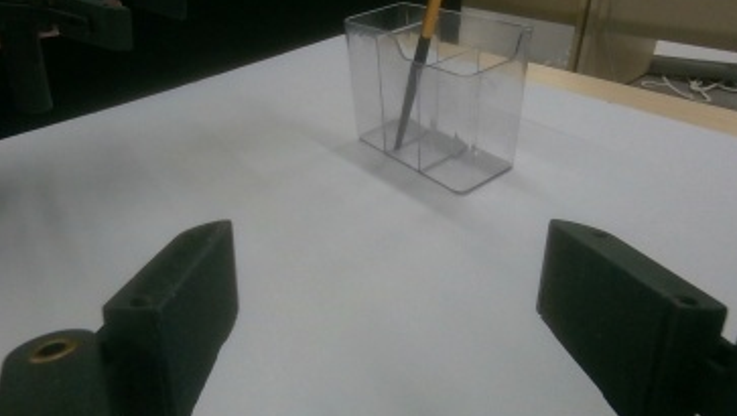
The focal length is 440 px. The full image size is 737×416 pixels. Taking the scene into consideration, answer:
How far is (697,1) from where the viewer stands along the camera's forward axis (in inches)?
54.84

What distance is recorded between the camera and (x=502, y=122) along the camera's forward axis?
0.979 ft

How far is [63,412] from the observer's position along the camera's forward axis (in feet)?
0.153

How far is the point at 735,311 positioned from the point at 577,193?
4.33 inches

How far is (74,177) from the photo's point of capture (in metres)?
0.374

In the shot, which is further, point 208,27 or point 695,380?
point 208,27

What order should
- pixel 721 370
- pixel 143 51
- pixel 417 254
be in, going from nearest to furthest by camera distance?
1. pixel 721 370
2. pixel 417 254
3. pixel 143 51

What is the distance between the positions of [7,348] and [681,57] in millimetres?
2552

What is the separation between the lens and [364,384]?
0.202 m

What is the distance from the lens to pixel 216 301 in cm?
8.4

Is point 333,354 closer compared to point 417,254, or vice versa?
point 333,354

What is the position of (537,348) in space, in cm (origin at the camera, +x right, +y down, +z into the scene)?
(8.0, 6.7, 21.2)

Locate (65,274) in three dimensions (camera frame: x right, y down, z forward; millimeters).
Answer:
(-197, 44, 276)

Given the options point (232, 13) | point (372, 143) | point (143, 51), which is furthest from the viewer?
point (232, 13)

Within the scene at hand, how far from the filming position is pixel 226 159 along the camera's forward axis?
381 millimetres

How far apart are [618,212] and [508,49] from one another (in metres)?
0.126

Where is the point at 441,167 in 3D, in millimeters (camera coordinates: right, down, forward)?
(51, -29, 315)

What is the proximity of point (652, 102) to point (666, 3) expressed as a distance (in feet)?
4.371

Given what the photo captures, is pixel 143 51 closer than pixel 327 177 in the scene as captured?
No

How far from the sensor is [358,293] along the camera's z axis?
9.73 inches

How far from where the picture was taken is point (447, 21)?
1.076 feet

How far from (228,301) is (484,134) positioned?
23.8 centimetres

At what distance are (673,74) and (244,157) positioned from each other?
2.315 metres
